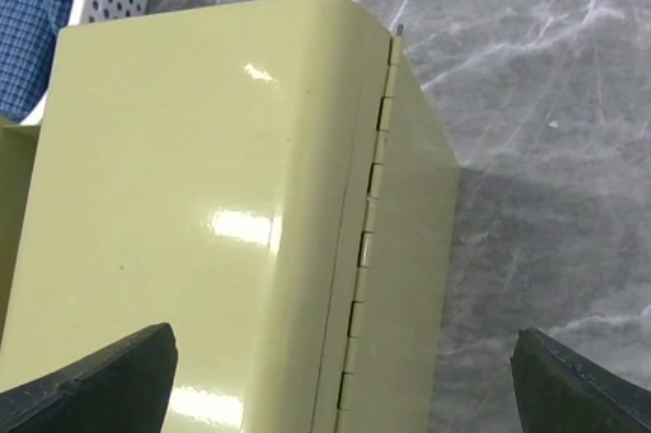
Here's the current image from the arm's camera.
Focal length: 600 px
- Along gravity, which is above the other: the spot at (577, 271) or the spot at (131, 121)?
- The spot at (131, 121) is higher.
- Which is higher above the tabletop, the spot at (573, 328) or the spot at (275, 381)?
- The spot at (275, 381) is higher.
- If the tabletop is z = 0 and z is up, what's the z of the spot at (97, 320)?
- It's 19.1 cm up.
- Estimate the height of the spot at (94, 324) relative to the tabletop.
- It's 19.0 cm up.
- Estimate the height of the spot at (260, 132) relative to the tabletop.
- It's 20.0 cm up.
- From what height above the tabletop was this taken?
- The camera is at 37.2 cm.
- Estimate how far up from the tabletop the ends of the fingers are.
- The drop is 23.0 cm.
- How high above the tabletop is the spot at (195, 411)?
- Its height is 19.8 cm.
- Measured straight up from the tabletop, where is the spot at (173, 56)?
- Its height is 19.4 cm.
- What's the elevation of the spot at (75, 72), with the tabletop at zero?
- It's 18.7 cm up.
